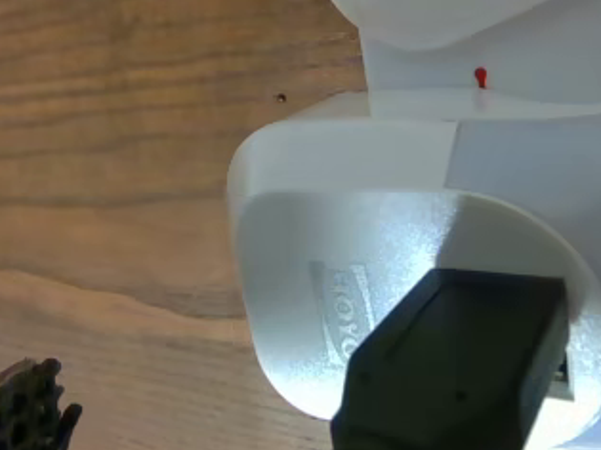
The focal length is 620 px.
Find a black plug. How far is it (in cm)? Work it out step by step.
Location: (453, 367)
Endpoints: (350, 365), (527, 436)
Span in pixels = sqrt((527 - 350)^2 + (436 - 365)^2) = 191 px
Actual span: about 1.6 cm
Distance from the camera = focal length * actual span / span in pixels = 620 * 1.6 / 191 = 5.2 cm
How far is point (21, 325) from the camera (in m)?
0.234
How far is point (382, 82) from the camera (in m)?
0.107
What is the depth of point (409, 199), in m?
0.074
